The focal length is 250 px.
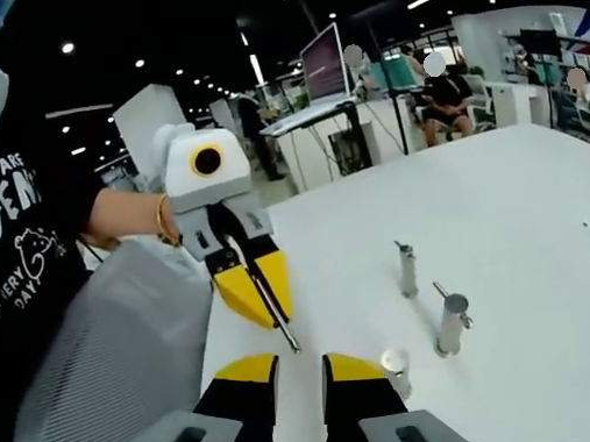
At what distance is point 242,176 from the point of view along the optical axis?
211 millimetres

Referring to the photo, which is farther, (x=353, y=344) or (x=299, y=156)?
(x=299, y=156)

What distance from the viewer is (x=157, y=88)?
3.246 m

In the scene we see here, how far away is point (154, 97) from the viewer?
316.7 cm

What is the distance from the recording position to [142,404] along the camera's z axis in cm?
18.4

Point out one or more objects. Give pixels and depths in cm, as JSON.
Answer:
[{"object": "thin cotter pin", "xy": [277, 307], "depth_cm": 13.8}]

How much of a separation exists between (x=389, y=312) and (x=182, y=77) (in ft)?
17.005

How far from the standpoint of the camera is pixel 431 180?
0.439m

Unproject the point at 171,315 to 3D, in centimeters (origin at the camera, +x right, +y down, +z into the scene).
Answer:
(-17.6, 13.2, 30.1)

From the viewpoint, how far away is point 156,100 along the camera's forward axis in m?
3.200

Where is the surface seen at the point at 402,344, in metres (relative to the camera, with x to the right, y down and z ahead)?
(0.101, 0.113, 0.194)

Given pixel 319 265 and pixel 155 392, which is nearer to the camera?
pixel 155 392

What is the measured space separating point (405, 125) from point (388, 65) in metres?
0.622

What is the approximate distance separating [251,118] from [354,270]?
124.06 inches

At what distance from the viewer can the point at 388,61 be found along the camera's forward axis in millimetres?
1407

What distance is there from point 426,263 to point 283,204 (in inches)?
15.08

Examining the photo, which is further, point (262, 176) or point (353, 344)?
point (262, 176)

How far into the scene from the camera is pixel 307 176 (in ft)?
6.713
